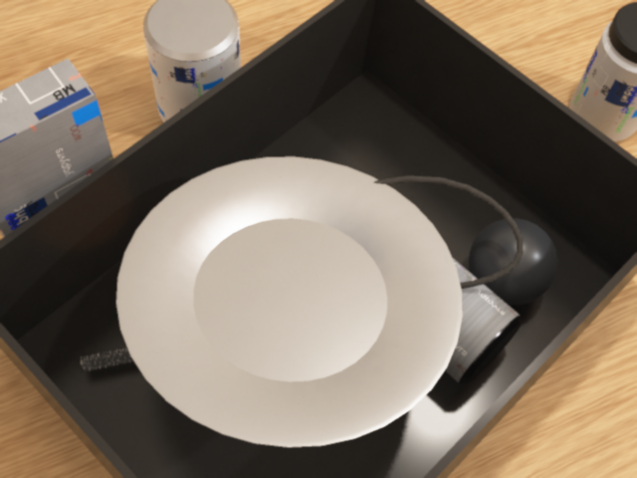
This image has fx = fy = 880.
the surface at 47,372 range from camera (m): 0.648
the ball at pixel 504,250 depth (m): 0.644
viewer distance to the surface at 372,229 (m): 0.623
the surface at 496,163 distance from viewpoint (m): 0.743
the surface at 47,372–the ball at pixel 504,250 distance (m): 0.349
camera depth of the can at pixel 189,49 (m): 0.664
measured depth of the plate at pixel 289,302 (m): 0.586
